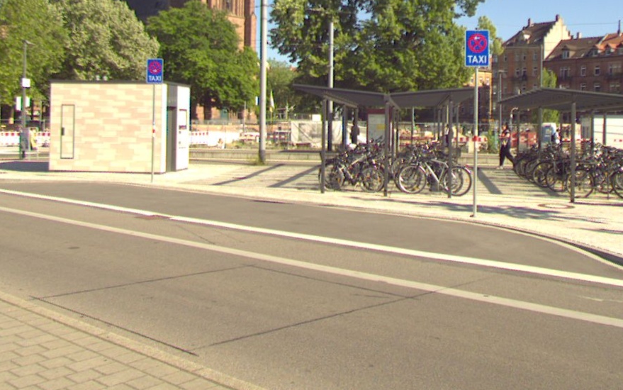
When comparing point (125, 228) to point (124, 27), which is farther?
point (124, 27)

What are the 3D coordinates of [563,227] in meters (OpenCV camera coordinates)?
(4.08, 0.51, 11.42)

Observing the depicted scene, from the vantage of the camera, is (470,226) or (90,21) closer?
(470,226)

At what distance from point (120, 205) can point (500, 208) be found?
779 cm

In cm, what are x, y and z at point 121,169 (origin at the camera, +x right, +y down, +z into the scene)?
(-592, -80, 2244)

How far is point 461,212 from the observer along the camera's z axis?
44.9 ft

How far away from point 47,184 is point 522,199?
12451 millimetres

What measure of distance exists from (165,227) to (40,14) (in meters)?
60.6

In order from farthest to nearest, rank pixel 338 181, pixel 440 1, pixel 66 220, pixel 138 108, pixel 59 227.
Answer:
pixel 440 1
pixel 138 108
pixel 338 181
pixel 66 220
pixel 59 227

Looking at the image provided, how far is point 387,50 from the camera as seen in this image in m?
60.2

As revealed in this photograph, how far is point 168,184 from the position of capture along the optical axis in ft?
63.8

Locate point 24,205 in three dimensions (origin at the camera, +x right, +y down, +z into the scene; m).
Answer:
(-5.63, 0.19, 14.28)

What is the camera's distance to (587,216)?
13.9 metres

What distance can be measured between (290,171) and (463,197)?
30.9ft

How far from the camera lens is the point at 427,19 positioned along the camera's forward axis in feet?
187

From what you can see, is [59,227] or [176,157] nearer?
[59,227]

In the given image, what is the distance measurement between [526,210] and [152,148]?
12281 millimetres

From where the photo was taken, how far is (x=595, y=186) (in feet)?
54.8

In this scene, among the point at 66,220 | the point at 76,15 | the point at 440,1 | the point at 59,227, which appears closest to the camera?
the point at 59,227

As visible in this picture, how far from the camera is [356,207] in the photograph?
13.8 metres

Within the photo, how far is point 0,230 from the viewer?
10.5 meters

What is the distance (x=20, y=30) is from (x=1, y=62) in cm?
333

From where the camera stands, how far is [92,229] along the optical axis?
10.8 m
